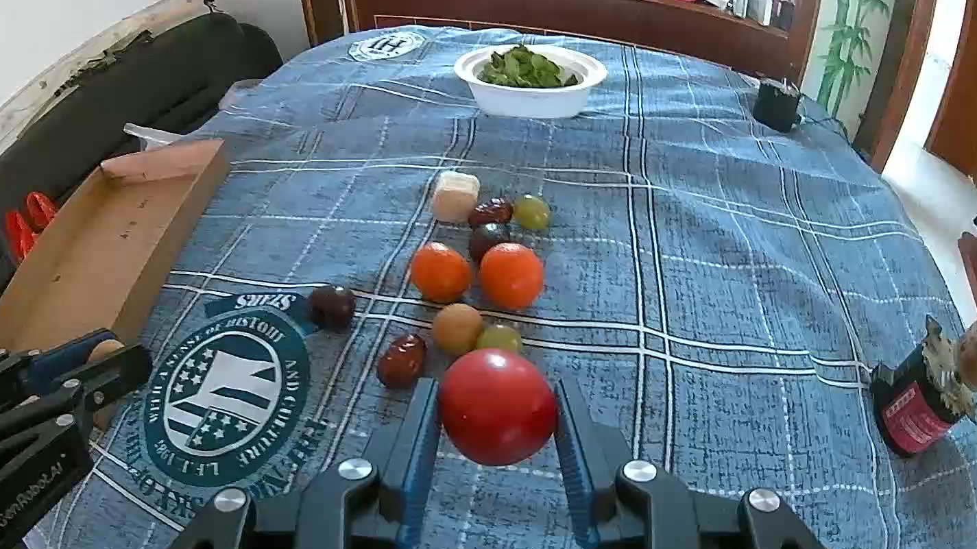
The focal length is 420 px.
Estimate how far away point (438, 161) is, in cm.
34.0
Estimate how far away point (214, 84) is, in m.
0.954
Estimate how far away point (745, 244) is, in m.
0.258
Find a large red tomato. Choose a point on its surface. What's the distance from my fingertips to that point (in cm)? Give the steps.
Where the fingertips would meet: pixel (497, 402), depth ~ 12.9 cm
Large red tomato: pixel (498, 415), depth ~ 10.3 cm
Ahead = object depth - fingertip depth = 10.3 - 12.9 = -2.6 cm
Right of the fingertips ~ 0.0 cm
Down from the fingertips ~ -0.4 cm
Distance = sqrt(ahead**2 + right**2 + down**2) = sqrt((-2.6)**2 + 0.0**2 + (-0.4)**2) = 2.6 cm
